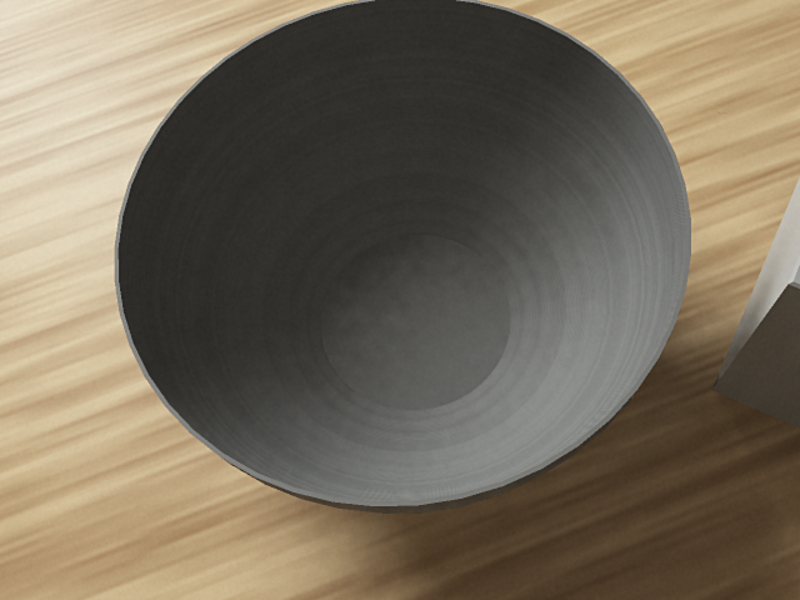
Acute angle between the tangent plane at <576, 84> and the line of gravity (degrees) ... 10°
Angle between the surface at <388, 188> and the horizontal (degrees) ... 41°
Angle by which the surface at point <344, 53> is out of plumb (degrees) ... 11°
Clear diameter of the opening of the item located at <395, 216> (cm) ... 16 cm
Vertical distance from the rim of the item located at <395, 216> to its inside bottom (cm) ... 8 cm
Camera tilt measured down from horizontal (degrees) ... 65°
